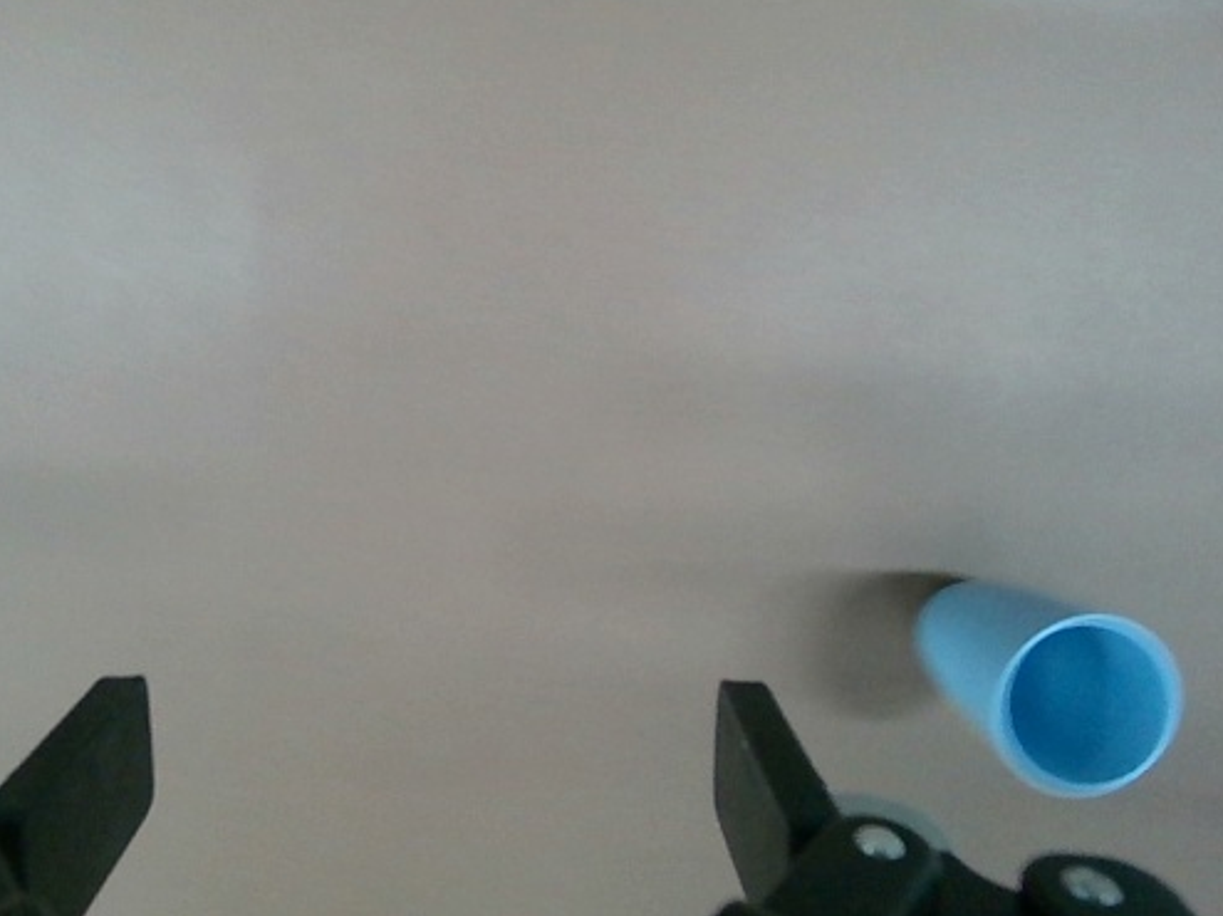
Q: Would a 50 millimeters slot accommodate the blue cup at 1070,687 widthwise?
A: no
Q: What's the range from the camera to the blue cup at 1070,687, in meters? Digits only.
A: 0.46
